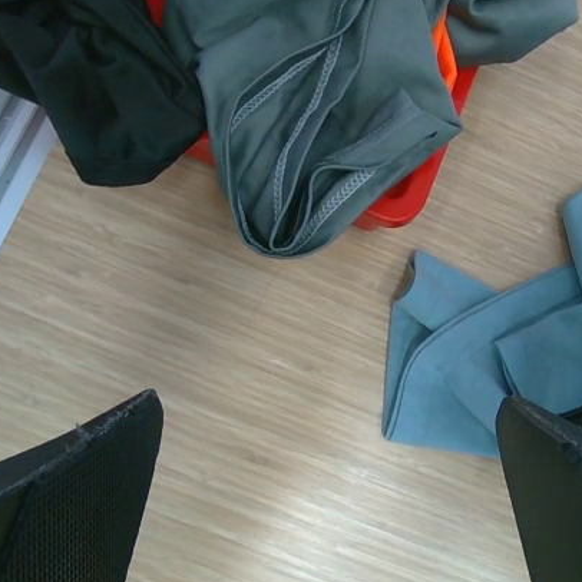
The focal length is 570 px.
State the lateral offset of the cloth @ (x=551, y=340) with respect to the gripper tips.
right 0.142m
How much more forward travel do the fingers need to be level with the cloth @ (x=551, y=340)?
approx. 0.159m
